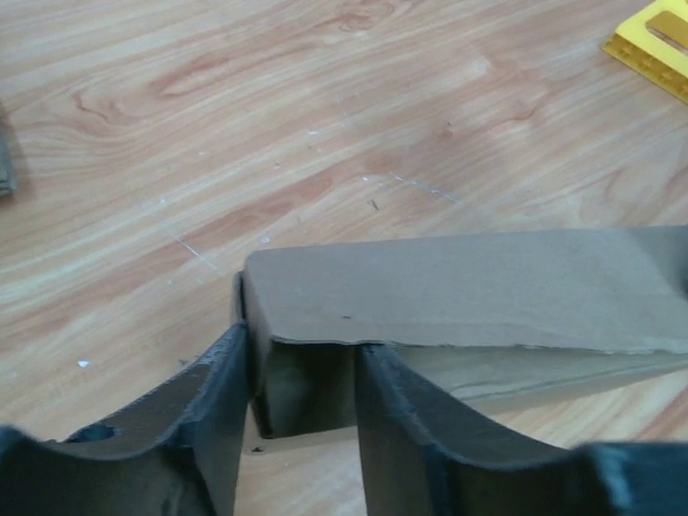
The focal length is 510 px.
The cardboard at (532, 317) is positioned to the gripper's right.
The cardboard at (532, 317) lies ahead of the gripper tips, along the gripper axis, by 1 centimetre.
